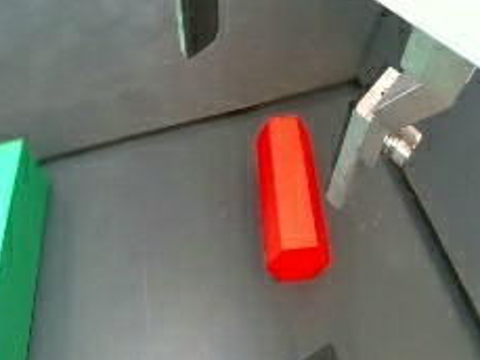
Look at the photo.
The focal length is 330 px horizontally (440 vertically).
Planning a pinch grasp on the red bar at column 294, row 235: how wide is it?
4.6 centimetres.
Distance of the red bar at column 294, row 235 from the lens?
24.4 centimetres.
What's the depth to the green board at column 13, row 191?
27.4 centimetres.
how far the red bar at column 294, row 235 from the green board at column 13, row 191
23.4 centimetres.
